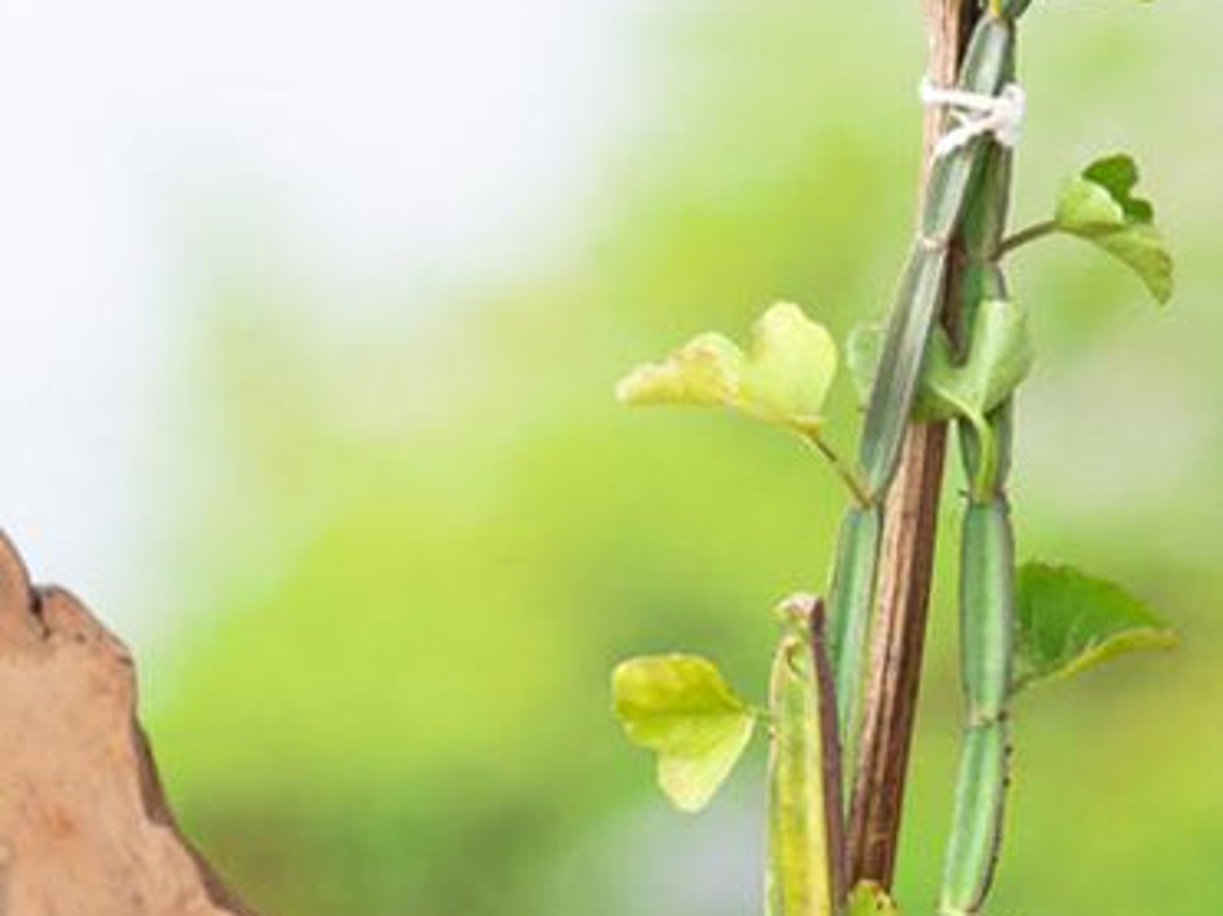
Question: Let me check the distance from the green leaf near <746, 373> to the cissus quadrangularis plant near <927, 403>.
Answer: Around 1.6 inches, point to point.

Question: what length is the green leaf near <746, 373>
Answer: close to 1.8 inches

Question: camera to the green leaf near <746, 373> distance pls
Answer: Around 33.0 inches.

Question: Report the depth value at the brown wooden stick.
Answer: 34.0 inches from the camera.

